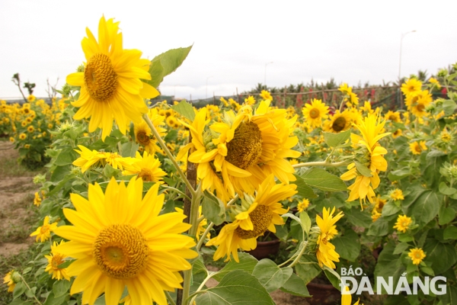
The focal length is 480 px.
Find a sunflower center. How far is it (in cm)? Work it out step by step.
Location: (120, 251)
Endpoints: (102, 229), (139, 272)
Size in pixels = √((139 - 102)² + (272 - 229)²) = 57 px
True size ≈ 7.2 cm
Depth = focal length · true size / size in pixels = 480 · 7.2 / 57 = 60.6 cm
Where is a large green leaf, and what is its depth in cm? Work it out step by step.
Location: (166, 64)
Endpoints: (146, 81), (191, 46)
Size in pixels = √((191 - 146)² + (81 - 46)²) = 57 px
True size ≈ 8.0 cm
Depth = focal length · true size / size in pixels = 480 · 8.0 / 57 = 67.4 cm
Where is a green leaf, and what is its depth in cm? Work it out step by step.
Location: (323, 180)
Endpoints: (302, 174), (346, 187)
Size in pixels = √((346 - 302)² + (187 - 174)²) = 46 px
True size ≈ 7.6 cm
Depth = focal length · true size / size in pixels = 480 · 7.6 / 46 = 79.3 cm
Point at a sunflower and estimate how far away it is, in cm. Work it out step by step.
Location: (110, 81)
Endpoints: (103, 17), (110, 131)
Size in pixels = √((110 - 103)² + (131 - 17)²) = 114 px
True size ≈ 15.7 cm
Depth = focal length · true size / size in pixels = 480 · 15.7 / 114 = 66.1 cm
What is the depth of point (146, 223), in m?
0.619
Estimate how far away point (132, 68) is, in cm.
63.0
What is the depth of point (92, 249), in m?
0.608
